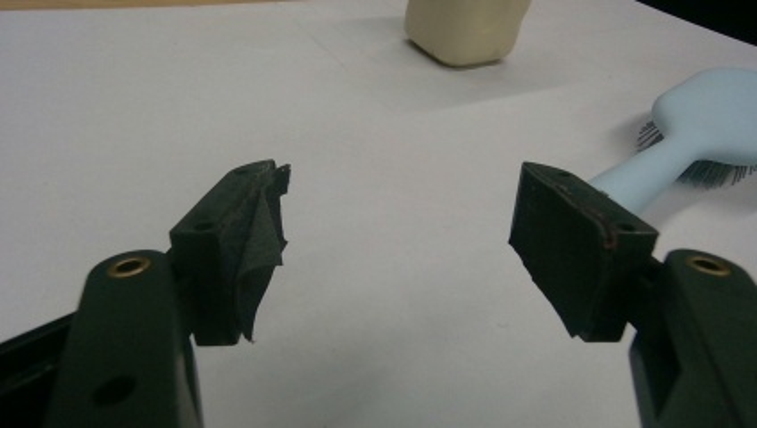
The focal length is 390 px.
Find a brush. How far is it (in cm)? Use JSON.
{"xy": [706, 111], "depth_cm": 23.0}
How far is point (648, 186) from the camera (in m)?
0.188
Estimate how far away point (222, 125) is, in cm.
22.5
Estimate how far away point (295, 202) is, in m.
0.186
